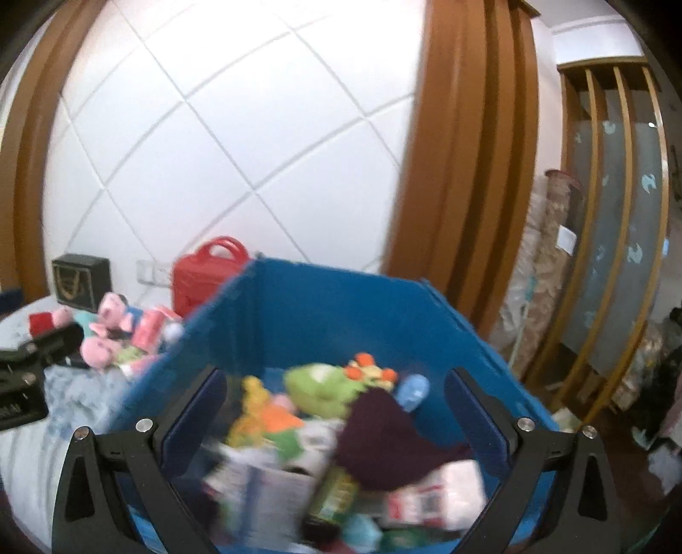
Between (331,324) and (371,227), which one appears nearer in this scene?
(331,324)

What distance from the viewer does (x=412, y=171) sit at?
692 mm

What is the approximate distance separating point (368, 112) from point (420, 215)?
377mm

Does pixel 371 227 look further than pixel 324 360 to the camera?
Yes

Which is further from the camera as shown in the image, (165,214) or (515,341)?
(515,341)

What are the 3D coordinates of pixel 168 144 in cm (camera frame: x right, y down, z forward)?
(-54.0, -46.9, 61.9)

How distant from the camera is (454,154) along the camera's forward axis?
65.4 cm

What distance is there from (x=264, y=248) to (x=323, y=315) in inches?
12.77

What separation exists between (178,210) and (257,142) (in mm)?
332

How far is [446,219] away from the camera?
0.715 meters

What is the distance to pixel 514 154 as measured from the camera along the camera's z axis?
2.202ft

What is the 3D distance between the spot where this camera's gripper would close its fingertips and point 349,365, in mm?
580

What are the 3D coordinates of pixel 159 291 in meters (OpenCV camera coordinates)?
(-0.629, 0.003, 0.785)

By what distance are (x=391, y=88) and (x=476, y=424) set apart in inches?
37.20

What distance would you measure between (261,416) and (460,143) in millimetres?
856

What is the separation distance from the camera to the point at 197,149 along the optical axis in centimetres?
65.1

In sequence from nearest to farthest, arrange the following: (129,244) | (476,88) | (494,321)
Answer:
1. (476,88)
2. (129,244)
3. (494,321)

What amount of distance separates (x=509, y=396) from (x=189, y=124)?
3.326ft

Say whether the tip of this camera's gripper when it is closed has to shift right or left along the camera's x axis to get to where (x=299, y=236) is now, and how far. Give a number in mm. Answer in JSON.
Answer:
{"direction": "left", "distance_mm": 117}

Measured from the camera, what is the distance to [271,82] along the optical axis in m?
0.611

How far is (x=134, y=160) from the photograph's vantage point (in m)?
0.606

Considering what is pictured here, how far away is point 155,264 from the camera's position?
0.751 m

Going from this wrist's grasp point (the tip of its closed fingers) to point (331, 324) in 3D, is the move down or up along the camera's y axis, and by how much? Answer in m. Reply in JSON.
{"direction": "down", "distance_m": 0.047}

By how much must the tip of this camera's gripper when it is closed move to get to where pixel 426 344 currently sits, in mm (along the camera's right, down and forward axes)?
(192, 80, 402)

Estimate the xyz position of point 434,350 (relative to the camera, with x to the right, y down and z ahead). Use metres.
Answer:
(0.198, 0.121, 0.494)

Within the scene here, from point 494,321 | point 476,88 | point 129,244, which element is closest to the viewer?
point 476,88

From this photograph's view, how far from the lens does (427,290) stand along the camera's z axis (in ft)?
1.933
